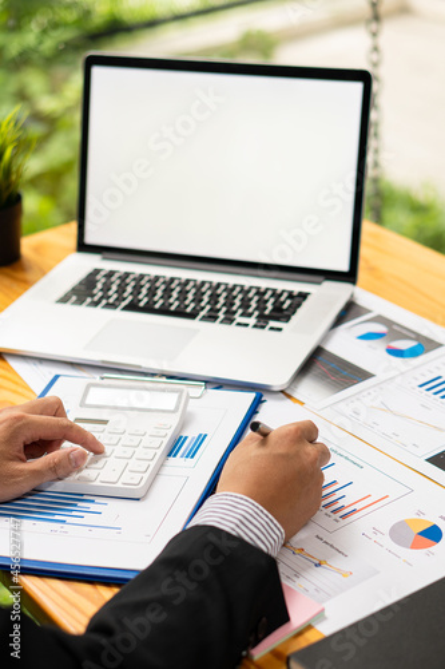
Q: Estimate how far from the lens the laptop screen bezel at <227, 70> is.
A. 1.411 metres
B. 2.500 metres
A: A.
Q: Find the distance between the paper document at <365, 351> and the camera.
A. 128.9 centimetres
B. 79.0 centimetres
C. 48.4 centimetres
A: A.
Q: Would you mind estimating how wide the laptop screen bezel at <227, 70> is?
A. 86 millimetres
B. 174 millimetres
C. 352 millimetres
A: C.
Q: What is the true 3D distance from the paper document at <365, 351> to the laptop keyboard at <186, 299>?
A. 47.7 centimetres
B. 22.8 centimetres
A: B.
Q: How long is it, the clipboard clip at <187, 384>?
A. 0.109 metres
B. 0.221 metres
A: A.
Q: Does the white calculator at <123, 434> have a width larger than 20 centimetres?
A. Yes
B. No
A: B.
